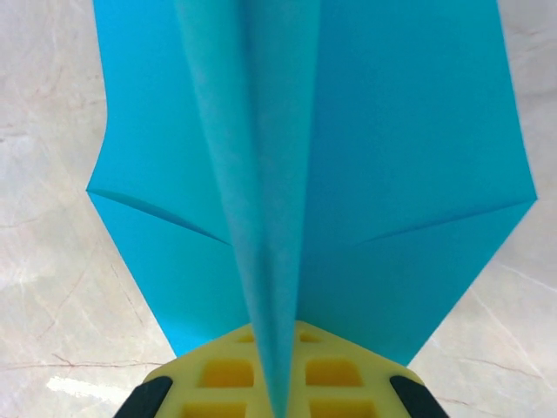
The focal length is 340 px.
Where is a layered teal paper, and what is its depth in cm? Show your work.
Position in the image: (312, 161)
Edge pixels: (97, 208), (527, 208)
Apparent size = 527 − 97 = 430 px
Physical size ≈ 12.4 cm
Distance from the camera = focal length × physical size ÷ apparent size = 340 × 12.4 ÷ 430 = 9.8 cm
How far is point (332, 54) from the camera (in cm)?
8.6
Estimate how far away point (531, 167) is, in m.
0.09
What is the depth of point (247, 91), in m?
0.09
